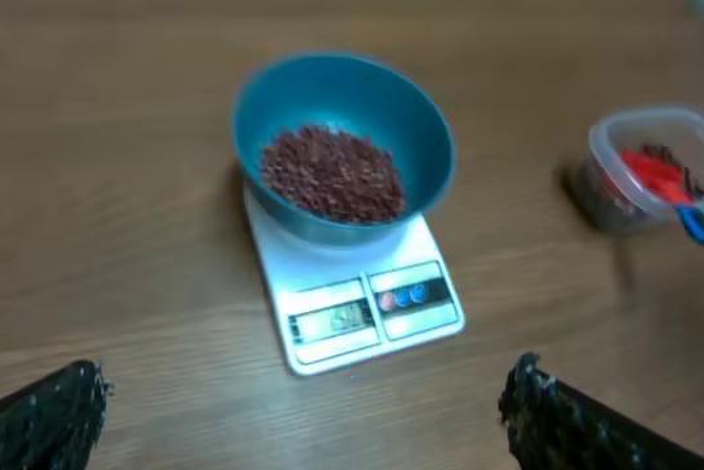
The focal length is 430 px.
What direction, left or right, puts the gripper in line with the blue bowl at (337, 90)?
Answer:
Right, as far as I can tell.
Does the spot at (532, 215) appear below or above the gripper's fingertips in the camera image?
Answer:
The spot at (532, 215) appears above the gripper's fingertips in the camera image.
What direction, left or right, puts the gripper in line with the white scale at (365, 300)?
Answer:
right
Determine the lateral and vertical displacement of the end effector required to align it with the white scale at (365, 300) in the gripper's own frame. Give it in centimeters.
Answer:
Shift 4.4cm to the right and 12.4cm down.
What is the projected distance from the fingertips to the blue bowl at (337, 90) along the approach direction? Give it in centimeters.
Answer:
Approx. 31.9cm.
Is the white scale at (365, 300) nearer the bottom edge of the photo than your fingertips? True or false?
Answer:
False.
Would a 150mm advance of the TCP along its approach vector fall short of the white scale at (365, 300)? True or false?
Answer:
True
